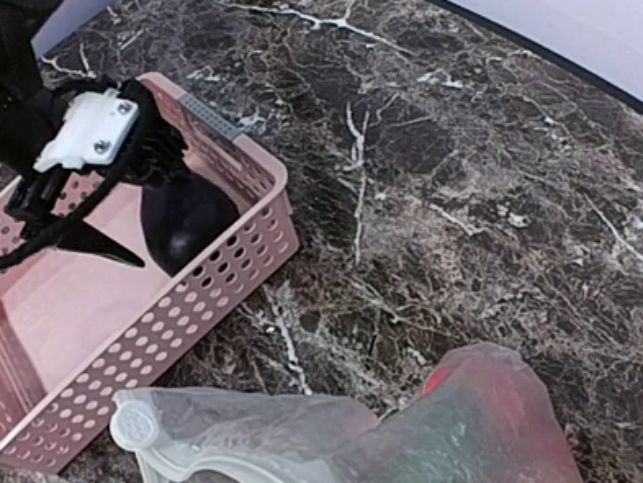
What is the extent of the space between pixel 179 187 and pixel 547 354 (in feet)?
0.932

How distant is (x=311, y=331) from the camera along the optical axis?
0.394 meters

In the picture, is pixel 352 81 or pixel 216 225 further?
pixel 352 81

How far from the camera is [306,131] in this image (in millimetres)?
499

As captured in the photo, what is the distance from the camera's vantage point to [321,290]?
0.410 meters

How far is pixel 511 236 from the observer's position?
1.311 feet

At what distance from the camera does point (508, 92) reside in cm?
47.6

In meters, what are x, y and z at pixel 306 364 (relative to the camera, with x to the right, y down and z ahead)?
(-0.010, 0.085, 0.382)

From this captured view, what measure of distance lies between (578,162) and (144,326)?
35.1cm

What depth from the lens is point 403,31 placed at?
0.549 metres

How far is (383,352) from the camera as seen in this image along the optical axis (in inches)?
14.74

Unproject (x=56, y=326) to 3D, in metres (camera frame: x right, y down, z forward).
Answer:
(-0.229, 0.071, 0.442)

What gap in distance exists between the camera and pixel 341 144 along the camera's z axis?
0.482 meters

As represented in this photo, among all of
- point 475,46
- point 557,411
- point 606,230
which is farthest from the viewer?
point 475,46

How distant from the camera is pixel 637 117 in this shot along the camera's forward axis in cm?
43.5

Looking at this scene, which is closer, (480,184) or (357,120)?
(480,184)

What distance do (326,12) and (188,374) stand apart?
41.8cm

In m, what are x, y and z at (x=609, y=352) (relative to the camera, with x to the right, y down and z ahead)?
(0.193, 0.073, 0.337)

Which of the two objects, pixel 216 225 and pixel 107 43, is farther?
pixel 107 43

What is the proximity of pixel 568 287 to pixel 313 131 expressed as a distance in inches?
10.15

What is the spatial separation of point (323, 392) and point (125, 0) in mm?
641

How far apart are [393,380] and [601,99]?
0.315 m

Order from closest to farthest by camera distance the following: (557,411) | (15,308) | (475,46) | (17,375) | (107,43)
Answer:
1. (557,411)
2. (17,375)
3. (15,308)
4. (475,46)
5. (107,43)
